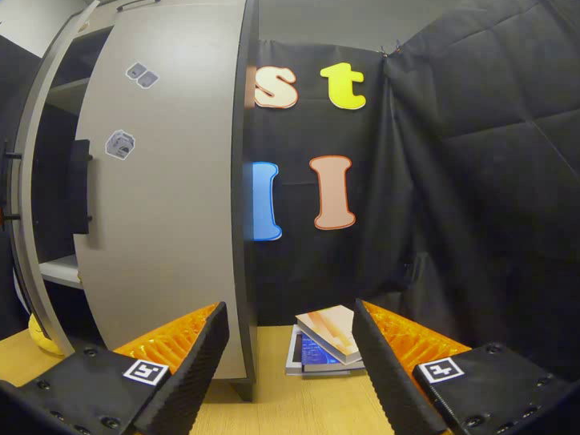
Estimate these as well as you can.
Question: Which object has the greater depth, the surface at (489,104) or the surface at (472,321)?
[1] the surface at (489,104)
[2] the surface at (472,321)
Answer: [2]

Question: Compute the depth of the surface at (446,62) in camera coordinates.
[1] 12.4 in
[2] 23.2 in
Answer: [2]

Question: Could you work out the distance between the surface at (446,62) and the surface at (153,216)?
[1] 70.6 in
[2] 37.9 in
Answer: [2]

